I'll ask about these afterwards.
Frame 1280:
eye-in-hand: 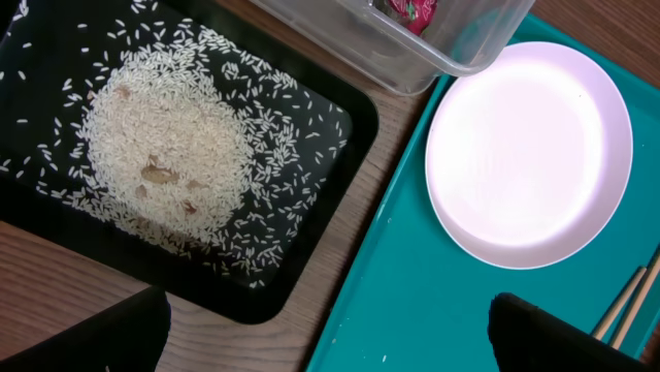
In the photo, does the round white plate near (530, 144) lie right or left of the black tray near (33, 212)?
Right.

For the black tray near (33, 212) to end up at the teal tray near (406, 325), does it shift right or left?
Right.

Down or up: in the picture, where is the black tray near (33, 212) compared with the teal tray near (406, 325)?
Up.

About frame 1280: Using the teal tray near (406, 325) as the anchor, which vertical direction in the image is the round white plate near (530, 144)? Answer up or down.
Up.

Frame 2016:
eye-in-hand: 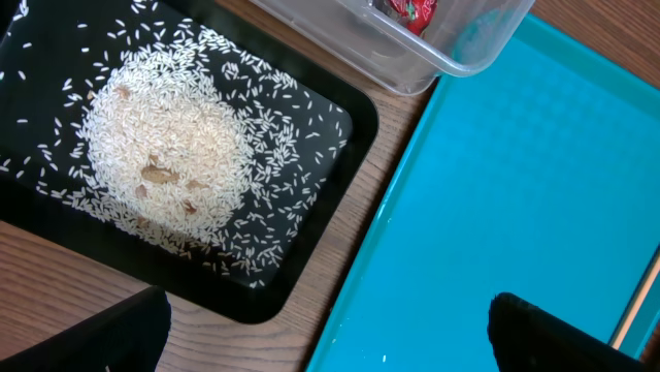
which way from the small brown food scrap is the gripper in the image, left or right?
Right.

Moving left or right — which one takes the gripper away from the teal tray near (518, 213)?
Left.

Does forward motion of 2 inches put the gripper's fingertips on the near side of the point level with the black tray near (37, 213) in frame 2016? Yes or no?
Yes.

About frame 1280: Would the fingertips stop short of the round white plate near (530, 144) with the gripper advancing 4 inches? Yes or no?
Yes.

